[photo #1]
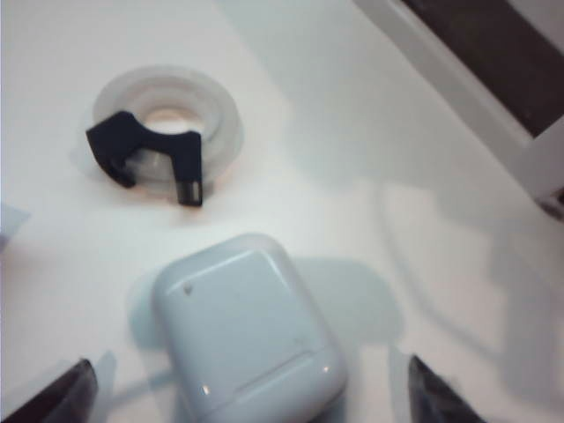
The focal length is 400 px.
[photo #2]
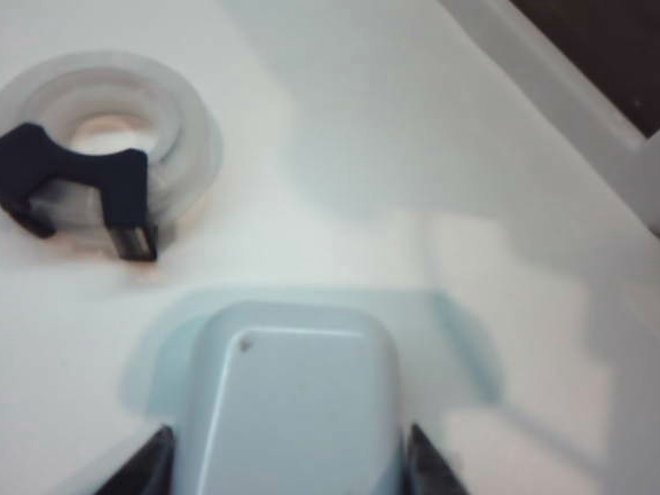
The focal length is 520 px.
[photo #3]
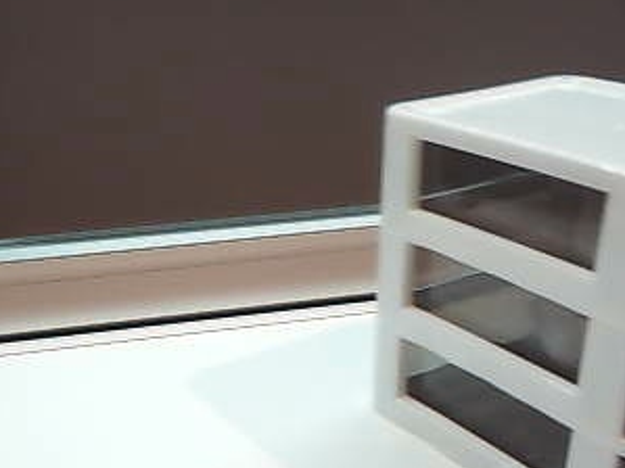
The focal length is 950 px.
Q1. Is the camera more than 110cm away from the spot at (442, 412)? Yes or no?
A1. No.

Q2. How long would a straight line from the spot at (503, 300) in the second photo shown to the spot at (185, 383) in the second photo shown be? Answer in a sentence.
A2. I'd say 8.1cm.

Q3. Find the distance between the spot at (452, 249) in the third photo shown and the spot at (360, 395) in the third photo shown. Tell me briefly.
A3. Just about 11.9cm.

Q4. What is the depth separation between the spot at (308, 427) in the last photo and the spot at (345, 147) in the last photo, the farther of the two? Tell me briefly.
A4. by 24.6cm

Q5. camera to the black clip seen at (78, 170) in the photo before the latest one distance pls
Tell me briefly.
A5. 11.3cm from the camera.

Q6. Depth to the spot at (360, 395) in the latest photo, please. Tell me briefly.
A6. 51.1cm.

